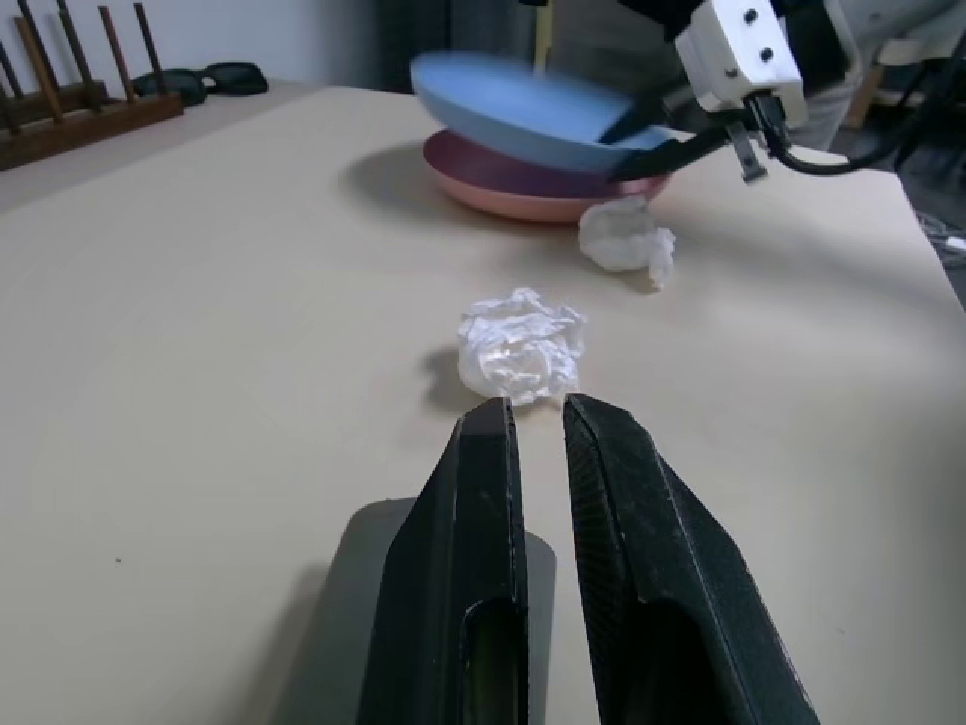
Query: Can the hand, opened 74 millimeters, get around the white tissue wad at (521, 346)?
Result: Yes
